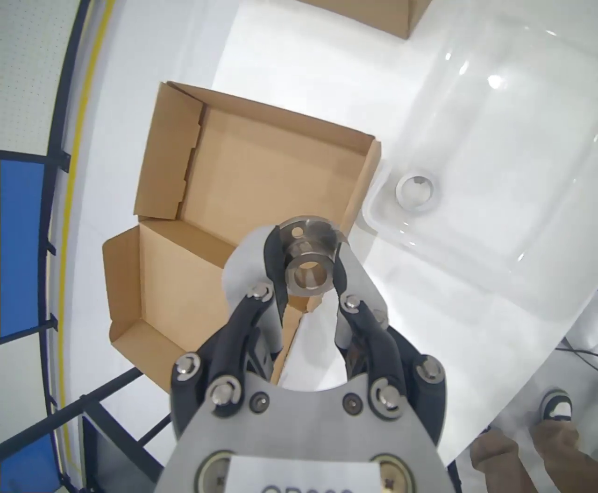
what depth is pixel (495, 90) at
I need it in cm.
23.3 centimeters.
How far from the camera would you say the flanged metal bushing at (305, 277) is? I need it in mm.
148 millimeters.
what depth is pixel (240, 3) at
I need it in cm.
30.8 centimeters.
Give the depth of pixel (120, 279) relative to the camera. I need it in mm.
359 millimeters.
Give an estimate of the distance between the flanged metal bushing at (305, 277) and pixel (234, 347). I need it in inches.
3.1 inches.
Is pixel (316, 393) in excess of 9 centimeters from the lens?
No.
